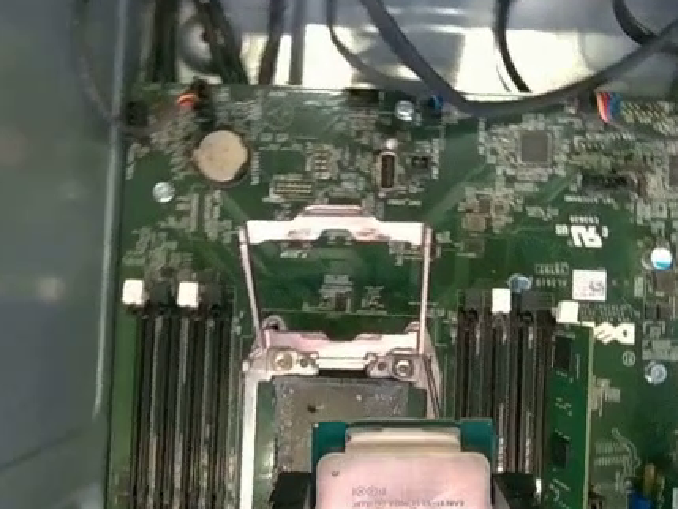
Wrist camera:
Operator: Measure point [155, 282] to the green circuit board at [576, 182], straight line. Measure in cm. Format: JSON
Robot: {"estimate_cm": 16}
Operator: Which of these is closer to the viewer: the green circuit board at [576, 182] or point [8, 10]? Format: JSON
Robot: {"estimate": "point [8, 10]"}
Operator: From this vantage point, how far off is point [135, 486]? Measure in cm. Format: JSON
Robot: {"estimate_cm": 24}
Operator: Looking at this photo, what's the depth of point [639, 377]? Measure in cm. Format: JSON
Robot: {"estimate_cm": 24}
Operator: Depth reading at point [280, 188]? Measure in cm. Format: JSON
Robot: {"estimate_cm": 25}
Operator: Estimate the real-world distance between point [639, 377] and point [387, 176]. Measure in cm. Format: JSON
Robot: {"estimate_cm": 12}
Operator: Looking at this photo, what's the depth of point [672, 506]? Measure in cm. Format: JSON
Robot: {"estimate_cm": 21}
